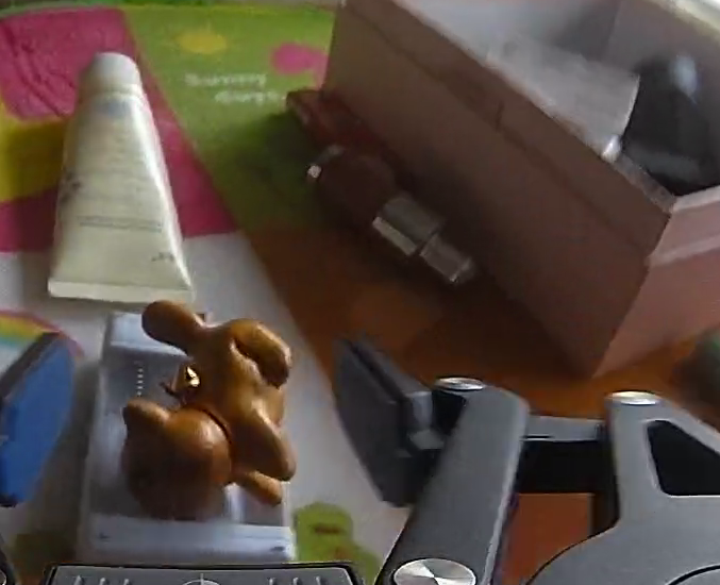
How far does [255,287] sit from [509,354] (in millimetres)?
88

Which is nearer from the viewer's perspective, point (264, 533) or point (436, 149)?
point (264, 533)

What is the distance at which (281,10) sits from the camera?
45.7cm

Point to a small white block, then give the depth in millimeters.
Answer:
(184,518), 168 millimeters

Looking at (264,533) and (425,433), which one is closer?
(425,433)

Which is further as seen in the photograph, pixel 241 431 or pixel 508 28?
pixel 508 28

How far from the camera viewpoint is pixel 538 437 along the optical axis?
98 mm

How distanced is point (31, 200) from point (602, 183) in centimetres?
19.7

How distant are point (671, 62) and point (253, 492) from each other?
12.80 inches

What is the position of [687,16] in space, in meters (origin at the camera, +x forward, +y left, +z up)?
(0.401, -0.189, 0.143)

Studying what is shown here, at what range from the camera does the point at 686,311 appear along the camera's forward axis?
0.878 feet

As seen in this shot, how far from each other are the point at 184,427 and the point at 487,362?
12.2 cm

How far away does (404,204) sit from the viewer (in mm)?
285

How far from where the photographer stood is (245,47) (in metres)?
0.404

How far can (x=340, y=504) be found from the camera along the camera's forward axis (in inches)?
8.07

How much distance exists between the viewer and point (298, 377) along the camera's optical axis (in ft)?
0.776

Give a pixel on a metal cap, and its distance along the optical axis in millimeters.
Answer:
(382, 187), 293 millimeters

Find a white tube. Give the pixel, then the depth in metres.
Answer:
[115,187], 0.261 metres

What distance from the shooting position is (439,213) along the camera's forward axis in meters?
0.313

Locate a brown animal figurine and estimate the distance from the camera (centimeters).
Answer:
[206, 412], 17.4 centimeters

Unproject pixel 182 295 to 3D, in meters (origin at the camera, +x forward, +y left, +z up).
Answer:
(0.248, 0.056, -0.001)
